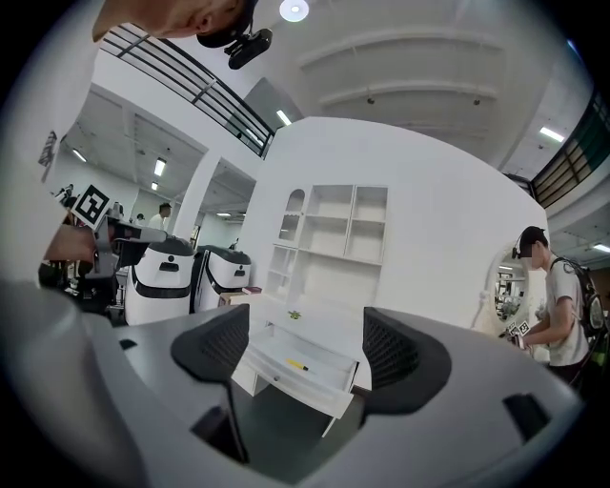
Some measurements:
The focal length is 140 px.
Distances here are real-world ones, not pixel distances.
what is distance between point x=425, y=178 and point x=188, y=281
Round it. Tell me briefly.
Straight line: 2.4 m.
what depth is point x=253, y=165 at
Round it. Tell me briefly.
About 2.3 m.
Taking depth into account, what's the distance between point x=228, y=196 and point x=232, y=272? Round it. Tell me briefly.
Roughly 3.4 m in a straight line.
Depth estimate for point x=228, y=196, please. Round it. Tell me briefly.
About 4.0 m from the camera.
